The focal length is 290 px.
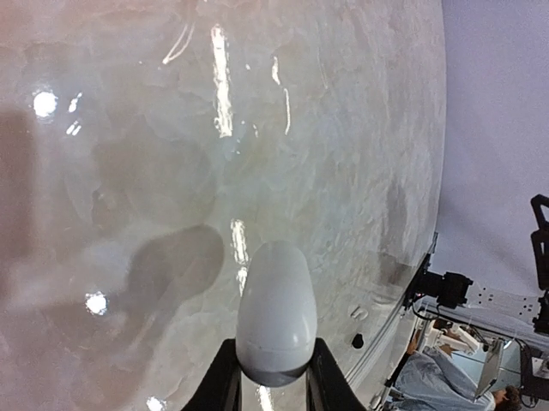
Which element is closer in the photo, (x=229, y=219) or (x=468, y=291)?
(x=229, y=219)

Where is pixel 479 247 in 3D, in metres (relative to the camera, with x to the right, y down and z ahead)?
(0.637, 0.140, 0.736)

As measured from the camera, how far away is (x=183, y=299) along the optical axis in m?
0.15

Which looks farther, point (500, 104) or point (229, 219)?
point (500, 104)

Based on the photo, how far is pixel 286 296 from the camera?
0.08 meters

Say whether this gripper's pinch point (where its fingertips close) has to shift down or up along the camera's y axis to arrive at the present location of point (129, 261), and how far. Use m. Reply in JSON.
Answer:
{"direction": "up", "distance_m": 0.025}

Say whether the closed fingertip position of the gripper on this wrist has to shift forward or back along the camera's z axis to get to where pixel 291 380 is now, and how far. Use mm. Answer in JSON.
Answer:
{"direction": "back", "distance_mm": 19}

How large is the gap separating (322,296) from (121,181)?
0.22m

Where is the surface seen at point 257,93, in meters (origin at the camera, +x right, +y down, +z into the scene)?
(-0.008, -0.063, 0.162)

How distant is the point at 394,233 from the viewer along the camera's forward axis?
417 mm

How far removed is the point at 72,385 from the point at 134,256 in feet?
0.26

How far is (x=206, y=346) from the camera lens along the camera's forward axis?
6.70 inches

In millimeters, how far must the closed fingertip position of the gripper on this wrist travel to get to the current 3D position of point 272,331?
27

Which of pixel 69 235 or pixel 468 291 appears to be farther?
pixel 468 291

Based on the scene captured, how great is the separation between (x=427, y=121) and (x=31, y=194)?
0.57 metres

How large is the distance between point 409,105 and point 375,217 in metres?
0.18

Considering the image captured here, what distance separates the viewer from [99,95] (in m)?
0.10

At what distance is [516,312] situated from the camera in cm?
47.8

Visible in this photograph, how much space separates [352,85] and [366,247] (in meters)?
0.19

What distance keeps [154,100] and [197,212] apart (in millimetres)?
61

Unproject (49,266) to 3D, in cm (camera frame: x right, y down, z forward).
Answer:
(-9.2, 2.7, 9.4)

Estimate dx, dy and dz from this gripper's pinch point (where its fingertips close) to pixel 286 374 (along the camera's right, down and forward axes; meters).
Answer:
(0.004, -0.004, -0.021)

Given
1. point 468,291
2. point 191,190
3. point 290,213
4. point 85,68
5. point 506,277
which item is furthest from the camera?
point 506,277

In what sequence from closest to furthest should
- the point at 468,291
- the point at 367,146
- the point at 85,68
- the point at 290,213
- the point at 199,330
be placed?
the point at 85,68
the point at 199,330
the point at 290,213
the point at 367,146
the point at 468,291

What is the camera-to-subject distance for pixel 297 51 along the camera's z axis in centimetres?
18.0

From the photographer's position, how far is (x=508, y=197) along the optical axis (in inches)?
25.13

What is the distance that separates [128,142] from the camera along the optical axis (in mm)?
113
